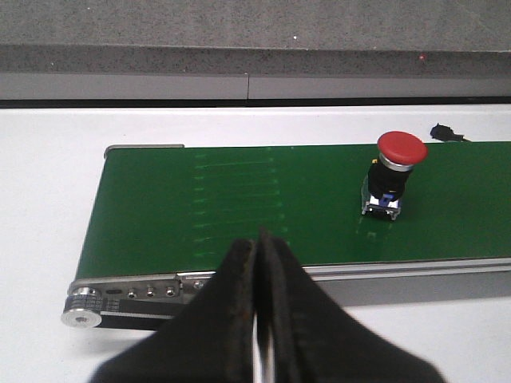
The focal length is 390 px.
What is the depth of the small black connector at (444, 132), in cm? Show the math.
Physical size ≈ 5.3 cm
Edges: (431, 129), (468, 140)
Size in the image = √((468 − 431)² + (140 − 129)²) = 39 px
Distance from the camera = focal length × physical size / size in the image = 390 × 5.3 / 39 = 53.0 cm
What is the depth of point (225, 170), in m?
0.39
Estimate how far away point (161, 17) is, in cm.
56.4
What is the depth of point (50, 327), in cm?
33.9
